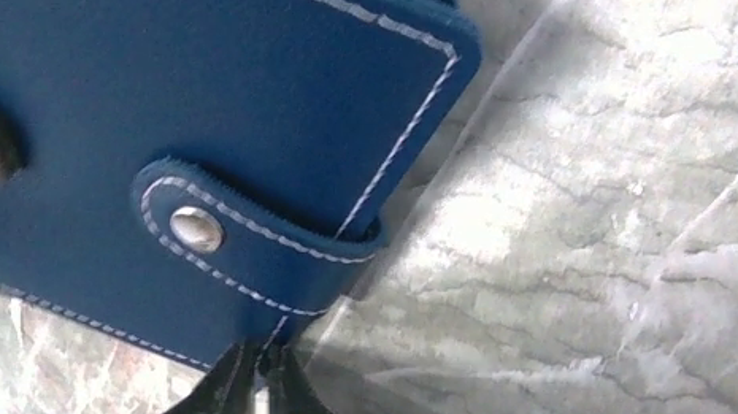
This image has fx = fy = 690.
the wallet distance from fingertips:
71mm
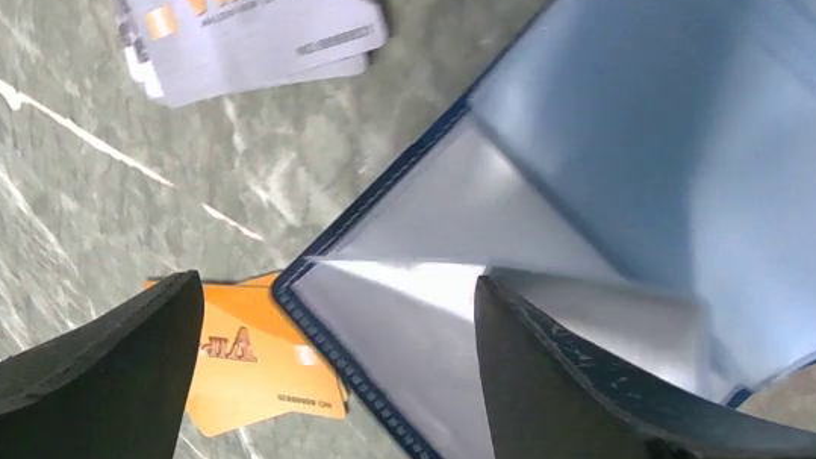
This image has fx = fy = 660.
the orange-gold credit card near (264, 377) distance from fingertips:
120mm
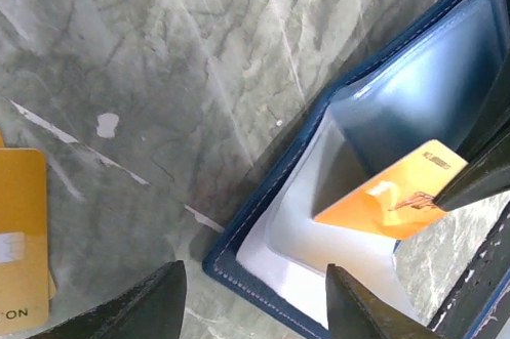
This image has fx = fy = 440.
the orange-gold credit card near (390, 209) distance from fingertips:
72mm
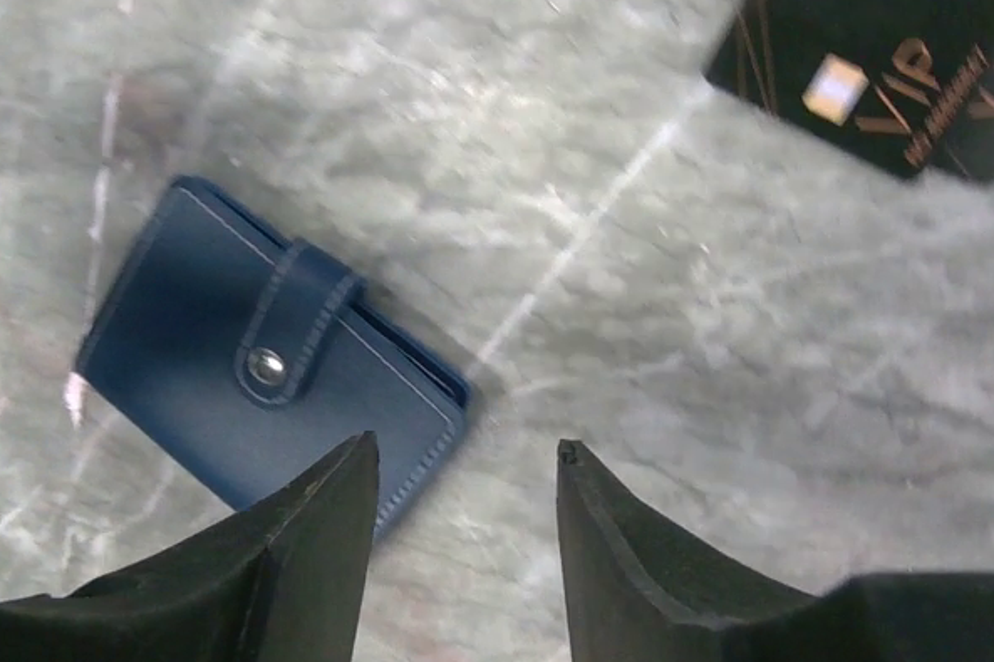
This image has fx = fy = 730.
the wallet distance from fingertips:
81mm
